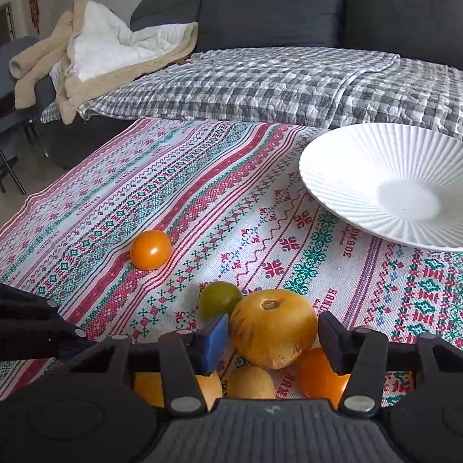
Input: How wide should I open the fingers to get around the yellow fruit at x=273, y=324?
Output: approximately 1.8 inches
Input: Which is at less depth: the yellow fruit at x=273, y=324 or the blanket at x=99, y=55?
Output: the yellow fruit
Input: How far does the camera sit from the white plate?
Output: approximately 10.6 inches
